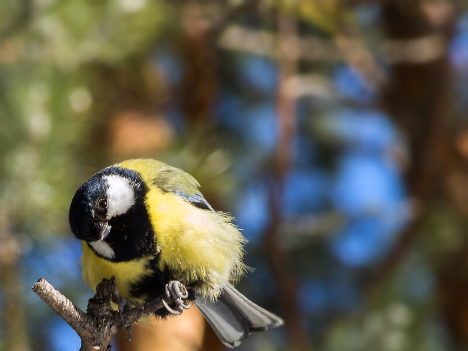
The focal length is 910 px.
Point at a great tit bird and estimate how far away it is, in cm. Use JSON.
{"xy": [164, 245], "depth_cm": 46.8}
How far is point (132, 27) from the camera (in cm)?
67.3
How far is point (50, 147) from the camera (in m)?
0.63
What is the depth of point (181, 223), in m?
0.47
